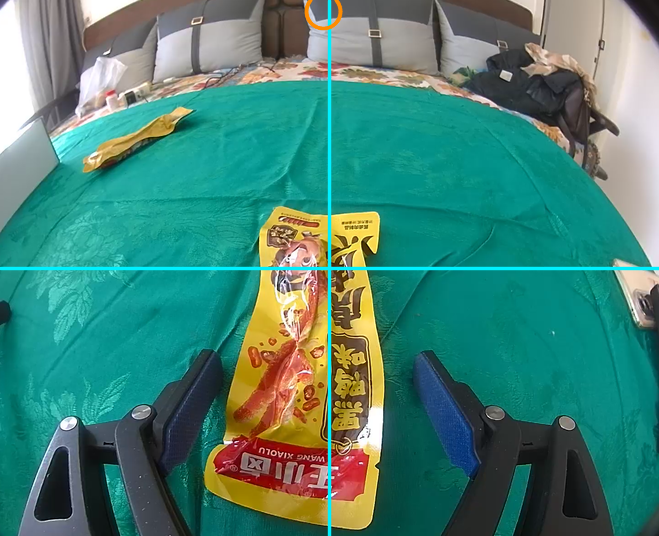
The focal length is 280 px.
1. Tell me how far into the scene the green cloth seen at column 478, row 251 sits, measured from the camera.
16.3 centimetres.
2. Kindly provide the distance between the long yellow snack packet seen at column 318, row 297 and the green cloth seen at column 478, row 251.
11.0 centimetres.
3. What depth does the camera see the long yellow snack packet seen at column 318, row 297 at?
12.4 centimetres.
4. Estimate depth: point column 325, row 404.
9.5 centimetres.
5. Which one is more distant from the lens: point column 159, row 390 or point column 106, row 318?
Point column 106, row 318.
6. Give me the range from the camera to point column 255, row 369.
10.6 centimetres.
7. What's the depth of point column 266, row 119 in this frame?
29.2 centimetres.
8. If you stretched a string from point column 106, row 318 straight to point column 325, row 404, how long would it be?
13.3 centimetres.
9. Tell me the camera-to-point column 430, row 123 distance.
30.5 centimetres.
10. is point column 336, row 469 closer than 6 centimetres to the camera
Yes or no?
No.
